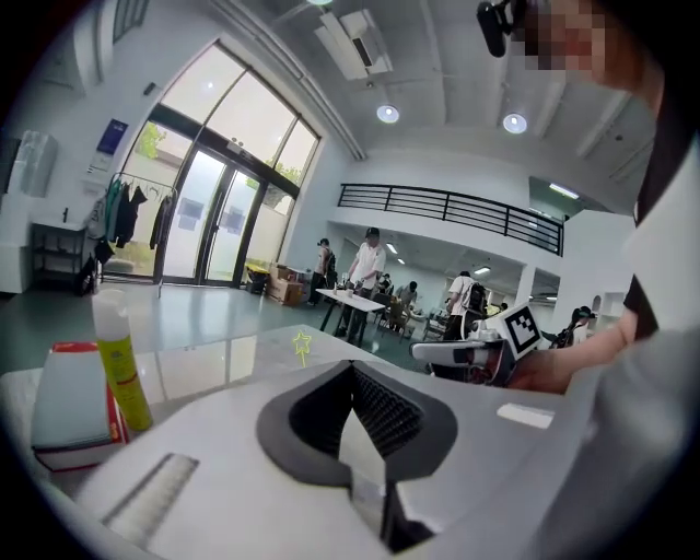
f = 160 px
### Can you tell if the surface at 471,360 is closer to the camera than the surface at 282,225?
yep

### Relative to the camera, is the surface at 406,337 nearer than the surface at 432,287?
yep

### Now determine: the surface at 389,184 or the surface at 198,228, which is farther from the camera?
Looks like the surface at 389,184.

